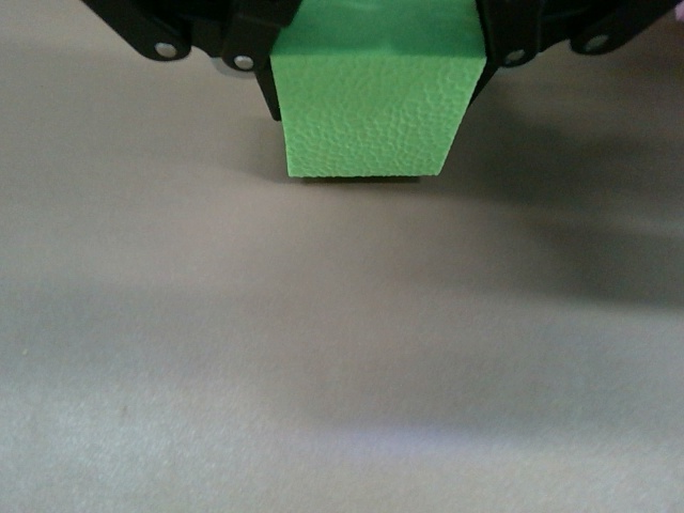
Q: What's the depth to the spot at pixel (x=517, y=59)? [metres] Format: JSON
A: {"result_m": 0.112}
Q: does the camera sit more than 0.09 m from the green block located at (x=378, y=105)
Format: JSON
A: {"result": true}
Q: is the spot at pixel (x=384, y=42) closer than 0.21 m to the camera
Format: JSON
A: {"result": true}
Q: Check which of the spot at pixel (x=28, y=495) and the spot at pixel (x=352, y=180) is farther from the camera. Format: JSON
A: {"result": "spot at pixel (x=352, y=180)"}
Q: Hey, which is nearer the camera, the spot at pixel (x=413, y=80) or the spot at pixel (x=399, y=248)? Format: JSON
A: {"result": "spot at pixel (x=413, y=80)"}
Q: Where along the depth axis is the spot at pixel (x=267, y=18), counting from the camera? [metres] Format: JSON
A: {"result_m": 0.088}
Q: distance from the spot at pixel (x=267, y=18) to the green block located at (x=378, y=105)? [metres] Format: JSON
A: {"result_m": 0.048}
